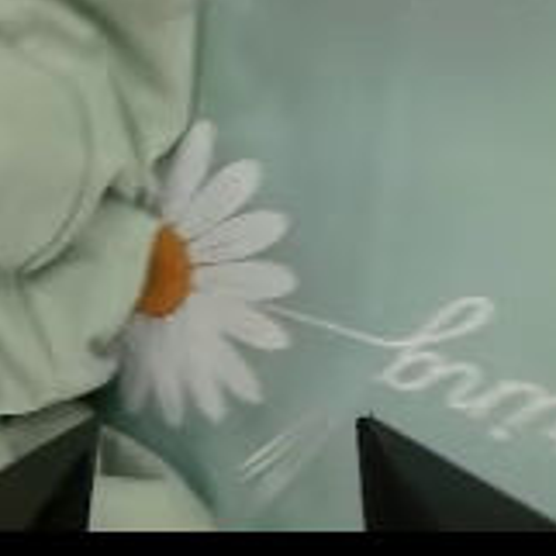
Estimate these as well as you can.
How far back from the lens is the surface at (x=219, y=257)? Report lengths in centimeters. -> 29.0 centimeters
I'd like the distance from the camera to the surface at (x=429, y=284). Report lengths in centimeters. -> 25.5 centimeters
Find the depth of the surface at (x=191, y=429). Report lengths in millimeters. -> 315 millimeters
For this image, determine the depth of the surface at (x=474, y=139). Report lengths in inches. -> 9.5 inches
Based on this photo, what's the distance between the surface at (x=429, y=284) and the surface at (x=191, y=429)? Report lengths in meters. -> 0.118 meters
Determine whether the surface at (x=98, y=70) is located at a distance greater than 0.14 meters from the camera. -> yes
